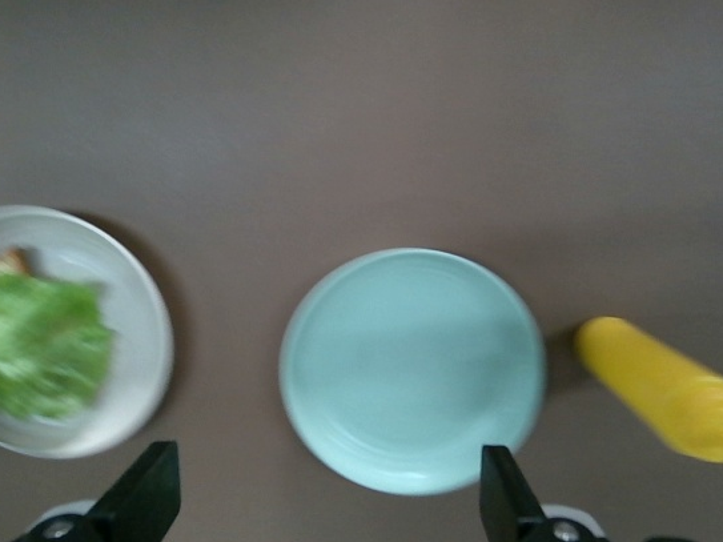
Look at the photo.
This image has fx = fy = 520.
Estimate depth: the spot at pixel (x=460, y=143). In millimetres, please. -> 391 mm
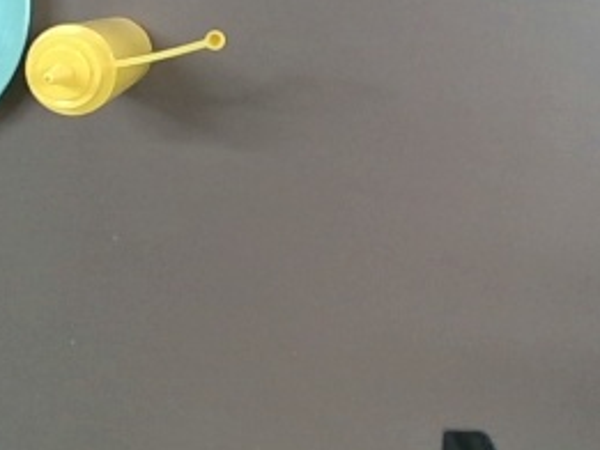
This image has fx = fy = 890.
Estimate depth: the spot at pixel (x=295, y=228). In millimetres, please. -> 616 mm
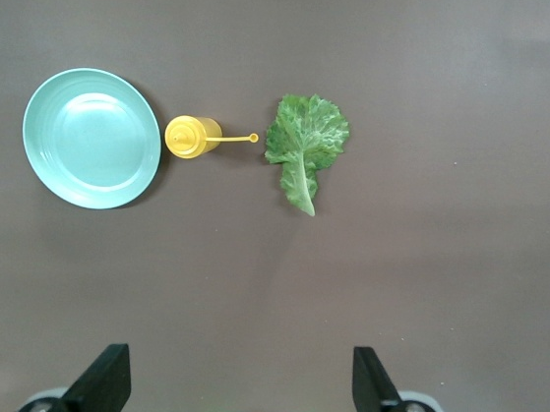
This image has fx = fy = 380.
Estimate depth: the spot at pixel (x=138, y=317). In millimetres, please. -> 630 mm
